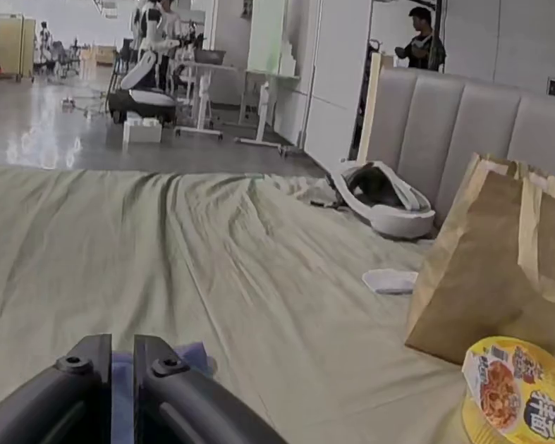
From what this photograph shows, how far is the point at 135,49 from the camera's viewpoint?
3.891m

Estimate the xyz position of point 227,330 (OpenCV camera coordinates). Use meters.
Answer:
(-0.054, 0.129, 0.473)

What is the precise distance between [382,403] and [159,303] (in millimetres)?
291

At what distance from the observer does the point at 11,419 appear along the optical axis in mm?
59

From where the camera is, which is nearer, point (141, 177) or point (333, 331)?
point (333, 331)

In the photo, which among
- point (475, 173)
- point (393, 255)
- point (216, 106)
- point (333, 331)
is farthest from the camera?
point (216, 106)

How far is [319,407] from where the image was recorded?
1.288ft

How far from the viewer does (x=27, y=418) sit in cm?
6.1

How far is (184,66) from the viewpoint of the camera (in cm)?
411.5

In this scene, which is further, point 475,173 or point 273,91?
point 273,91

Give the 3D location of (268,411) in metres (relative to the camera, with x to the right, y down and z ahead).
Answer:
(0.003, 0.183, 0.373)

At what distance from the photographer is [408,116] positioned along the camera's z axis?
3.332 ft

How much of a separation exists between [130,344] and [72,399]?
35.5 centimetres

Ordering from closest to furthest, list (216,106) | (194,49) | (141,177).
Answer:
(141,177), (194,49), (216,106)

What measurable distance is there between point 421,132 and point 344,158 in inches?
77.06

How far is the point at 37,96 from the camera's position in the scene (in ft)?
15.531

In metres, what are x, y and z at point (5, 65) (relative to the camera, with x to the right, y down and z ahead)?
(-4.394, -2.636, 5.217)

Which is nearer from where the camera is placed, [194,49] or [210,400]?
[210,400]

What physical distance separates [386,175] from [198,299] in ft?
1.957

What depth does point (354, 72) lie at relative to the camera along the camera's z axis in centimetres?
276.8

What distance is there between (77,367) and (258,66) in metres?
4.386

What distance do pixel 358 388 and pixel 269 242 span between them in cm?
35.0

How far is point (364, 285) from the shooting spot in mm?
647
